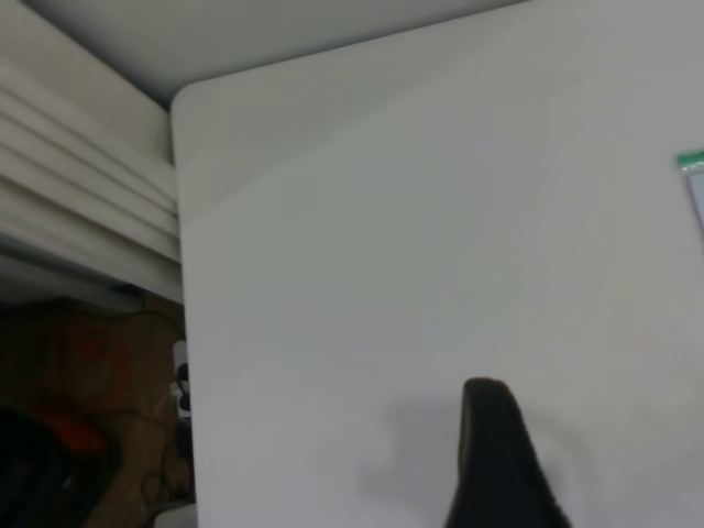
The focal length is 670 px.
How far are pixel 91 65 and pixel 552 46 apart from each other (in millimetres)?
449

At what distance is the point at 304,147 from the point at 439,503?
14.92 inches

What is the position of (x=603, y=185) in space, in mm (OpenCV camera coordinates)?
(228, -81, 635)

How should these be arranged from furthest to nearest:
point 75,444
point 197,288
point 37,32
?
point 75,444 > point 197,288 > point 37,32

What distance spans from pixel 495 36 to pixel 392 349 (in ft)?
1.100

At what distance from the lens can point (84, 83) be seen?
0.638 m

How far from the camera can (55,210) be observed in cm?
65.4

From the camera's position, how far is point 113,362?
5.216ft

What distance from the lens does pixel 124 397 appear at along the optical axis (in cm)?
156.7

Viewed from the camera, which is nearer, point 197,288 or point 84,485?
point 197,288

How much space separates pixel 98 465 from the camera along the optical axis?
4.858 feet

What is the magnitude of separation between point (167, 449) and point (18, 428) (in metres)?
0.325

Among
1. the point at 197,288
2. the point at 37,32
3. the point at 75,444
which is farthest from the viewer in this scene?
the point at 75,444

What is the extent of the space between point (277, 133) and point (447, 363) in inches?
12.03

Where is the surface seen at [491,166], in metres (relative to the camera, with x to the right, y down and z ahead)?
(0.129, -0.104, 0.664)

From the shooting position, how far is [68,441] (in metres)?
1.419

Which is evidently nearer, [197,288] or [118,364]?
[197,288]

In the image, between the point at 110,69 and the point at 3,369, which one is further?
the point at 3,369

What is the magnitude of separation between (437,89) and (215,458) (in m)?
0.432

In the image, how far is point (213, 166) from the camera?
73.6cm

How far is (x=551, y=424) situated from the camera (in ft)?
1.958

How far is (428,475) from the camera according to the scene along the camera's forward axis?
0.610 m

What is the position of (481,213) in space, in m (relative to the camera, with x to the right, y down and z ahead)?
(0.118, -0.057, 0.655)
